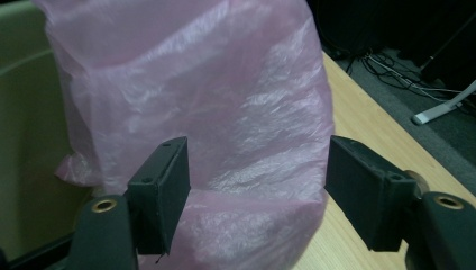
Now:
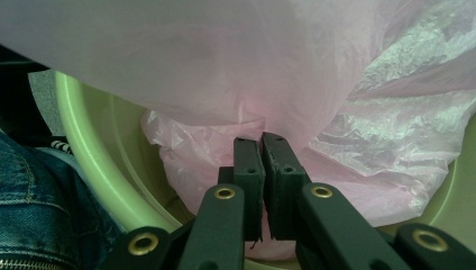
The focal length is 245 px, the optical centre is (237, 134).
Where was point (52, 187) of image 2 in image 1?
out of view
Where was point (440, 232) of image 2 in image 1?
on the gripper
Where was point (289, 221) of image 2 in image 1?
on the gripper
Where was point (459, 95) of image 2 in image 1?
[305, 144]
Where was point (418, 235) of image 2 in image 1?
on the gripper
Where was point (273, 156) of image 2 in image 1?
on the gripper
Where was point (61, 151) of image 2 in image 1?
out of view
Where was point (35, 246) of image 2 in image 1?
out of view
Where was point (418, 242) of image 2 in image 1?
on the gripper
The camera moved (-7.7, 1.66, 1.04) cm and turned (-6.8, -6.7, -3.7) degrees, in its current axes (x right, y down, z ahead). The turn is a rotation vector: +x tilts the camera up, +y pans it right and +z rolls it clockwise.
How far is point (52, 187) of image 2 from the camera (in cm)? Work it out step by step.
Match in image 1: out of view, so can't triangulate
Depth by eye ≈ 22.4 cm
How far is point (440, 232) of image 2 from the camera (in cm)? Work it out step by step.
Match in image 1: it moves with the camera, so can't triangulate
Depth by eye ≈ 5.6 cm
